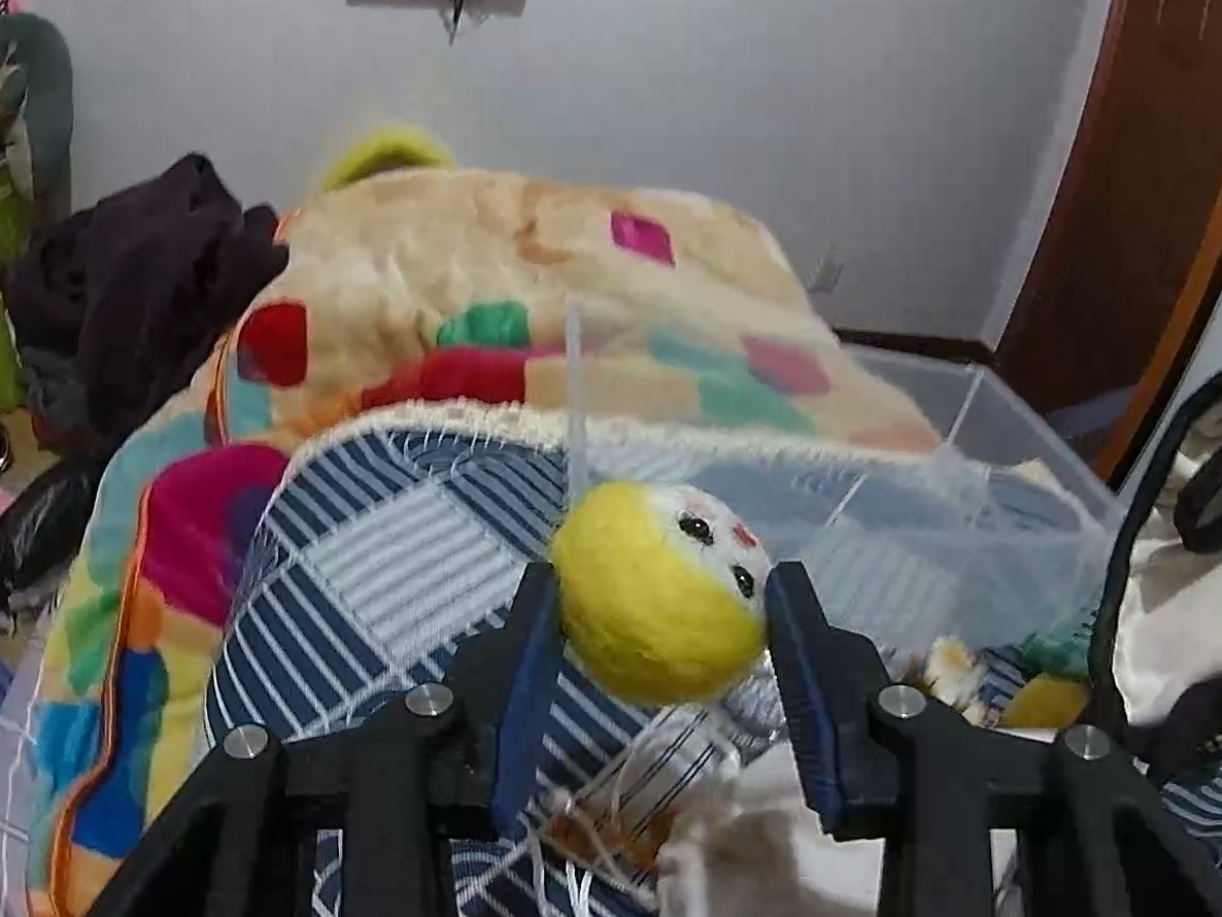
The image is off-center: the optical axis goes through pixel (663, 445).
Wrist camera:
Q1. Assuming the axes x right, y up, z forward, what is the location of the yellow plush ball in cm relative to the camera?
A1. (-0.1, -2.6, 11.0)

